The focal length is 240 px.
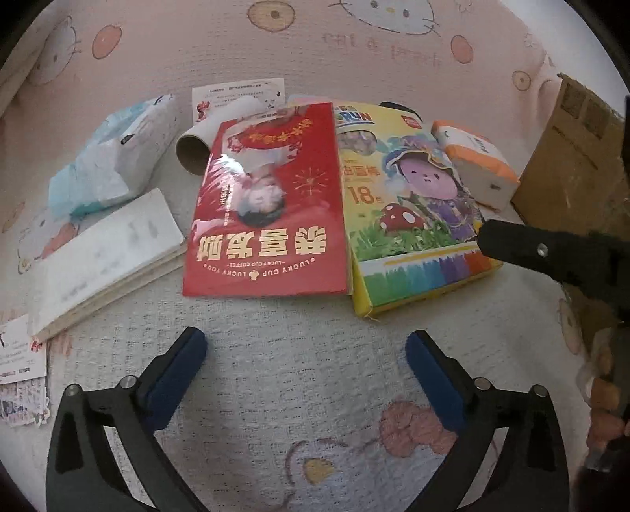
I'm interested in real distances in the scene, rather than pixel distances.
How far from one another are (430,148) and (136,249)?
22.7 cm

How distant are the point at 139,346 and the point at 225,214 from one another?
86 mm

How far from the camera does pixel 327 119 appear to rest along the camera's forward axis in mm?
140

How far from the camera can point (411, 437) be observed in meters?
0.09

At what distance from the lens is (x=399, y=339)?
0.12 metres

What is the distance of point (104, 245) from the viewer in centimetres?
11.7

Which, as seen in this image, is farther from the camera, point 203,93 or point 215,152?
point 203,93

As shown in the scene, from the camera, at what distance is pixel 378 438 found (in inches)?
3.36

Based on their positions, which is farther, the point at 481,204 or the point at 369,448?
the point at 481,204

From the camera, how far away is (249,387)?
3.77 inches

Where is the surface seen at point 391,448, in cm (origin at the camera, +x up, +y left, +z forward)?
(-8.6, -3.7, 8.2)

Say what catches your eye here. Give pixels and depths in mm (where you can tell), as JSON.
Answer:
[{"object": "textured knit blanket", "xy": [299, 323], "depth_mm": 117}, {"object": "crumpled soft tissue pack", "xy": [114, 158], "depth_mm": 112}, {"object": "cardboard tube", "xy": [197, 146]}, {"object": "white hardcover notebook", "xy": [106, 256], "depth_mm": 112}]

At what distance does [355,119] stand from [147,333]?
0.646 feet

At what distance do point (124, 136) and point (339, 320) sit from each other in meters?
0.21

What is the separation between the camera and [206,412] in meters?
0.09

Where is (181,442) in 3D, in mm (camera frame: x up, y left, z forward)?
(-81, 58, 74)

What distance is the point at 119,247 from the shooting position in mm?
117

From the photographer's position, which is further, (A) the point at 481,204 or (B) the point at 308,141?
(A) the point at 481,204
